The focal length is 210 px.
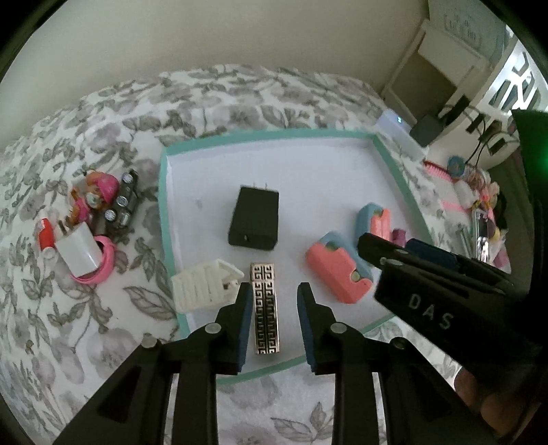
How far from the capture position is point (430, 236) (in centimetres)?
21.4

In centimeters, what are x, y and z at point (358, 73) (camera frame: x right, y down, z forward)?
(22.5, -42.9, 40.2)

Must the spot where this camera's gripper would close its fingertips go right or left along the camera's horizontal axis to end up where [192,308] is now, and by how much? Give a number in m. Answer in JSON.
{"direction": "left", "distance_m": 0.056}

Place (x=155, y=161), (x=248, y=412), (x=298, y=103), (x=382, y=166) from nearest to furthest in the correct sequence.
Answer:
1. (x=248, y=412)
2. (x=155, y=161)
3. (x=382, y=166)
4. (x=298, y=103)

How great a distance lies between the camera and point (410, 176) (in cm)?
28.8

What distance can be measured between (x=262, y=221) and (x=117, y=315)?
16.9 centimetres

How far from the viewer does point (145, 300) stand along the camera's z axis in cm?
16.4

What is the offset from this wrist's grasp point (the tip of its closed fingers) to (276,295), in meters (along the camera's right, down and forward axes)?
(0.003, 0.020, 0.056)

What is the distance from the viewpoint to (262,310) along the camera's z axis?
16.4cm

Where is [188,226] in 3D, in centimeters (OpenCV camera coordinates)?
(-8.2, -0.8, 19.3)

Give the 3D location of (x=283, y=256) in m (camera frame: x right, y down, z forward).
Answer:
(0.010, 0.020, 0.200)

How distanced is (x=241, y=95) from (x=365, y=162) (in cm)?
21.7

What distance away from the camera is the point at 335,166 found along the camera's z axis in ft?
0.832

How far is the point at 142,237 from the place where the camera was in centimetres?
18.3

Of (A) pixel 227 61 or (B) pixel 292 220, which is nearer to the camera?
(B) pixel 292 220

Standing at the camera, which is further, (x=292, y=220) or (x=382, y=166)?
(x=382, y=166)

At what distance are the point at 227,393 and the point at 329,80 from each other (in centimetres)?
54.7

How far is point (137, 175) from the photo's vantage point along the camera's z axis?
0.588ft

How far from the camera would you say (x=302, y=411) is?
0.150 metres

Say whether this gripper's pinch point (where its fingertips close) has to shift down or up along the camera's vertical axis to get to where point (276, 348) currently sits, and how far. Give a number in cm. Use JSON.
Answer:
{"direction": "down", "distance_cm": 5.9}

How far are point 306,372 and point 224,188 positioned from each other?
0.203 meters

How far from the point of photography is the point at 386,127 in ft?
1.029

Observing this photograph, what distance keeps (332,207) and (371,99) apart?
341 millimetres

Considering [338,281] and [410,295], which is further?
[338,281]

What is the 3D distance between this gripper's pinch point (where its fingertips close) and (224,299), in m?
0.031

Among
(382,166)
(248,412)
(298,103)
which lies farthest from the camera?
(298,103)

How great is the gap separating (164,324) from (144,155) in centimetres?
19.7
